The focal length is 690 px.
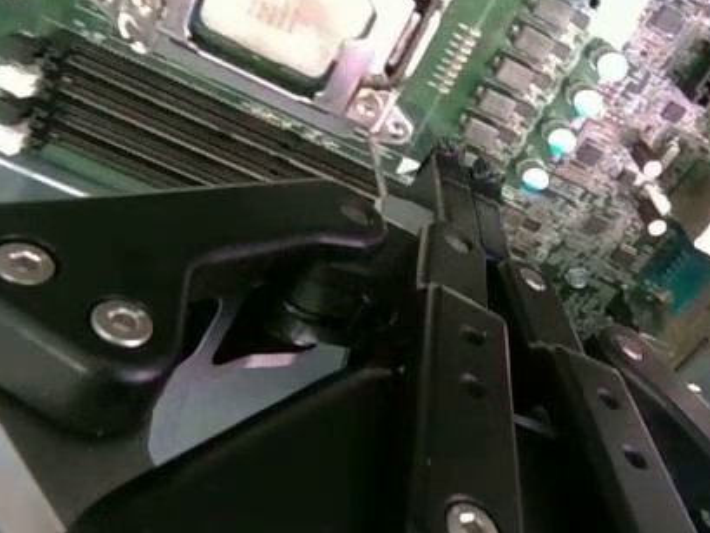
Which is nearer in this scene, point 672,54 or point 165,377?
point 165,377

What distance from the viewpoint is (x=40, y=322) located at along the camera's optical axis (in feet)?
0.225

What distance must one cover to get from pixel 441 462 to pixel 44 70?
181 millimetres

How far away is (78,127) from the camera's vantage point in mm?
221

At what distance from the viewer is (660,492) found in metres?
0.078

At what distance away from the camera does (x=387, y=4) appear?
0.615 ft

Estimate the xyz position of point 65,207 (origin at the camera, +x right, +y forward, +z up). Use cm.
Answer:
(-3.5, 8.4, 0.7)

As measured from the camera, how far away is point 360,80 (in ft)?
0.659

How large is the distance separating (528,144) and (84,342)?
0.173 m

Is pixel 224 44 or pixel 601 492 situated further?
pixel 224 44

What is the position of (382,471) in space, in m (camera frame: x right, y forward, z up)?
(0.003, 0.074, -0.022)

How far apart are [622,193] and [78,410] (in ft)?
0.635

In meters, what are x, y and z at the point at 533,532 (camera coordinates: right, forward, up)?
(0.019, 0.075, -0.029)

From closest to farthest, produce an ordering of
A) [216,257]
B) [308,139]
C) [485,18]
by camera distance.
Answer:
[216,257]
[485,18]
[308,139]

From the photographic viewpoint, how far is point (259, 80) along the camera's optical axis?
0.205 m

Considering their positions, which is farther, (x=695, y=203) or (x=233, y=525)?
(x=695, y=203)

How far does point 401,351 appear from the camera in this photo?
93 millimetres

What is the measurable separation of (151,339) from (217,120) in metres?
0.155

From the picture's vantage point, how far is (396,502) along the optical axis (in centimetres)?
6.6

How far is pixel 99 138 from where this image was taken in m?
0.223

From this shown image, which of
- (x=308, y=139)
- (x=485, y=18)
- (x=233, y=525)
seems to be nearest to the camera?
(x=233, y=525)

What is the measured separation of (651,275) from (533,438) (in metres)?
0.168

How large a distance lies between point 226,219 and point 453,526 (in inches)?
2.04
